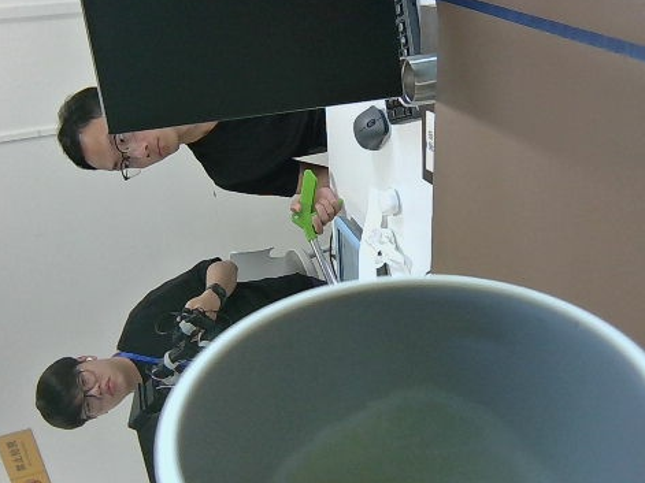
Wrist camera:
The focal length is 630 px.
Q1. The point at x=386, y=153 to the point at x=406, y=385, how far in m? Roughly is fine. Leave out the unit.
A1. 1.00

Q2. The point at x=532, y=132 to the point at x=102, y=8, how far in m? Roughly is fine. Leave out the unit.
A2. 0.41

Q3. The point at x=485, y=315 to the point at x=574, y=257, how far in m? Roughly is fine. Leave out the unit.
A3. 0.43

